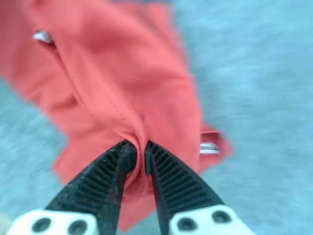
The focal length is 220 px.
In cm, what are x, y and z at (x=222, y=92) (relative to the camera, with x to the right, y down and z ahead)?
(6.4, -2.1, 20.9)

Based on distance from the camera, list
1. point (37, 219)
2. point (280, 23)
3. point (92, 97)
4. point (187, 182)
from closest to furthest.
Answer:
point (37, 219)
point (187, 182)
point (92, 97)
point (280, 23)

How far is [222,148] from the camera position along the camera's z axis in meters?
0.201

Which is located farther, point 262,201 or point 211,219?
point 262,201

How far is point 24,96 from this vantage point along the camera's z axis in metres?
0.186

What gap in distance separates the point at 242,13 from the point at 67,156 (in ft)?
0.634

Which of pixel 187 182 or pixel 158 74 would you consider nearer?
pixel 187 182

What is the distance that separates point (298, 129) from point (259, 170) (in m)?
0.058

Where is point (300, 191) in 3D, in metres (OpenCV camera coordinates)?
(0.171, 0.090, 0.259)

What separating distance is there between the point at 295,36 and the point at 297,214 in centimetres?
20.9

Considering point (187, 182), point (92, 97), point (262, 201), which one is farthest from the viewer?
point (262, 201)

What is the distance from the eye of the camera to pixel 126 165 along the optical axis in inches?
4.61

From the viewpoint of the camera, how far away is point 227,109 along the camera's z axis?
0.215 m

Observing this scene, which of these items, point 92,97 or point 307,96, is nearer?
point 92,97

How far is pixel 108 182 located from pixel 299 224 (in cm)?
28.9

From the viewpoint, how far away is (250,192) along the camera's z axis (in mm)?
251

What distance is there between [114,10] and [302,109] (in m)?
0.202

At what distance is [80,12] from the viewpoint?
0.150 m

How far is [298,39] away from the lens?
0.199 meters

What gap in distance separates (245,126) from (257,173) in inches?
2.33

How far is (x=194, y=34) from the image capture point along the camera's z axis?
190mm

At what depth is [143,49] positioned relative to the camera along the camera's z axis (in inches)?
6.32

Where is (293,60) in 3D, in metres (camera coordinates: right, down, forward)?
(0.129, -0.050, 0.206)
